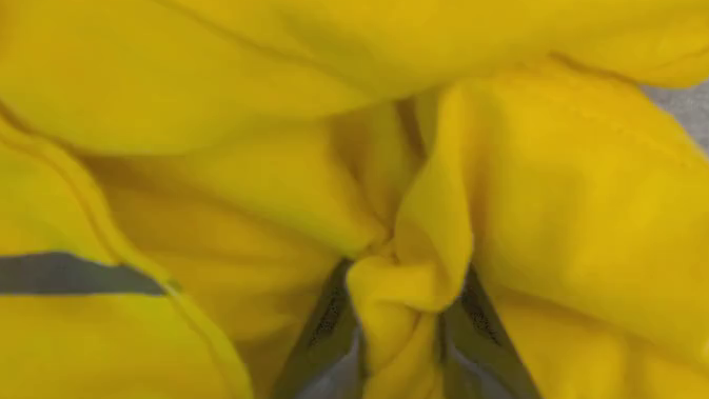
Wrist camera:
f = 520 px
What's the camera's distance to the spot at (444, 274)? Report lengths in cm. Relative to the camera, the spot at (444, 274) sits at a depth of 9.1 centimeters.
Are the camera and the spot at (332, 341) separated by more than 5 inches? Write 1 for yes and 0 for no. 0
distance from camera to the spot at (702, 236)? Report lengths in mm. The estimated depth of the spot at (702, 236) from the camera is 86 millimeters.
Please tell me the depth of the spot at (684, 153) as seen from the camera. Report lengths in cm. In camera coordinates, the spot at (684, 153) has a depth of 8.9 centimeters.
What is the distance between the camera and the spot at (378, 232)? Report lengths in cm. From the lens, the spot at (378, 232) is about 9.9 centimeters away.
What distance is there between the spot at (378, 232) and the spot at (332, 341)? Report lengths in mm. The spot at (378, 232) and the spot at (332, 341) are 26 millimeters apart.
